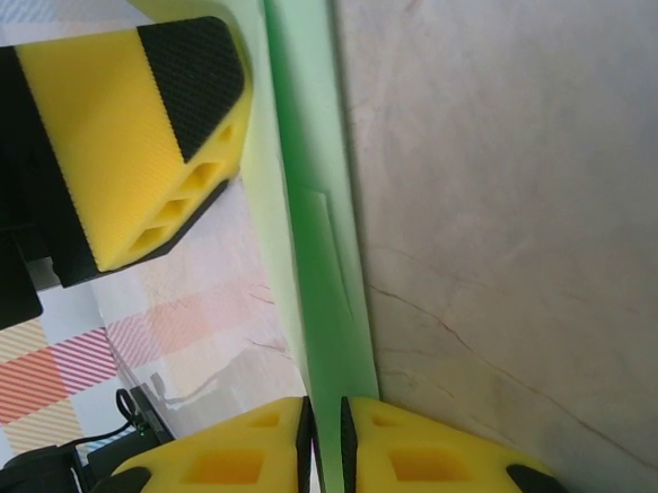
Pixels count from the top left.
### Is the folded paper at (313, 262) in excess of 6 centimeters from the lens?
Yes

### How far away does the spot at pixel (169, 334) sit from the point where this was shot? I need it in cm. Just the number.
25.3

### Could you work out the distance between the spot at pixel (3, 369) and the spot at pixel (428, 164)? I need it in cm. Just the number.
74.0

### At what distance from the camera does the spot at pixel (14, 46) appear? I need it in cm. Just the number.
10.0

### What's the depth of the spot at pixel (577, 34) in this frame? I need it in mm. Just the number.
44

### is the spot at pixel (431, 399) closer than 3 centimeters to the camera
No

